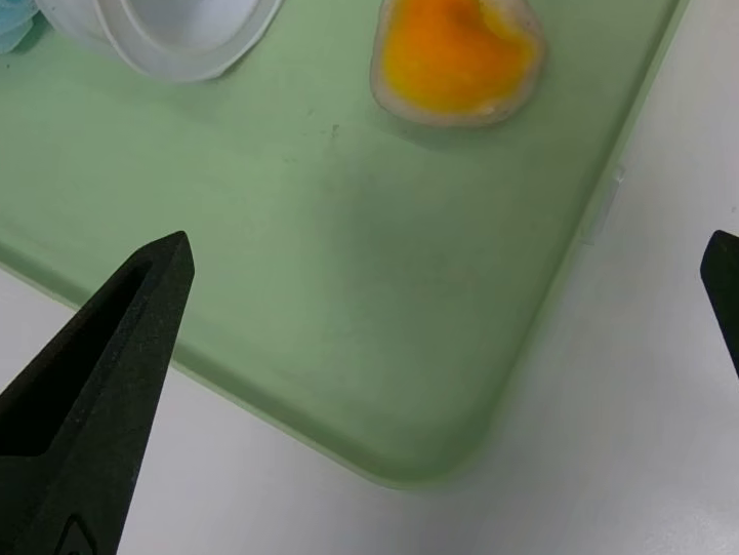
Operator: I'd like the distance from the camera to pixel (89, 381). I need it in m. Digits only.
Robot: 0.08
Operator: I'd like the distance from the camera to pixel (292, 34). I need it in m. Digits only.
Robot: 0.29
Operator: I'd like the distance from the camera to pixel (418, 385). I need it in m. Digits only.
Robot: 0.25
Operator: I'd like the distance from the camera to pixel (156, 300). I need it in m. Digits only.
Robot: 0.10
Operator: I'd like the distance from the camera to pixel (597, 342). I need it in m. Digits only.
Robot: 0.23
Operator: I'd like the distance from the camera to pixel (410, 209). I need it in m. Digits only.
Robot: 0.26
